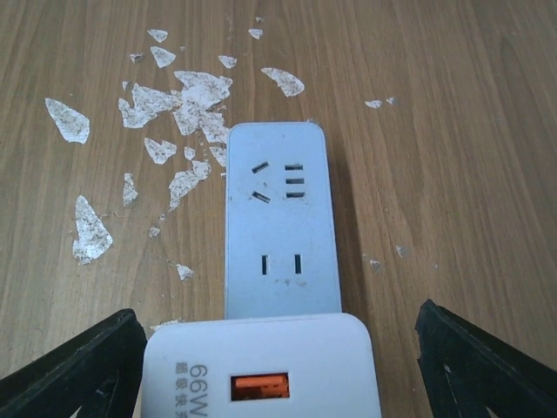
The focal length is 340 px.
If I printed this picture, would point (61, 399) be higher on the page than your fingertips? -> no
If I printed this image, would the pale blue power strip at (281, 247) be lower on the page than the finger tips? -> no
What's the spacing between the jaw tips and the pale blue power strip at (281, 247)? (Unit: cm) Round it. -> 4
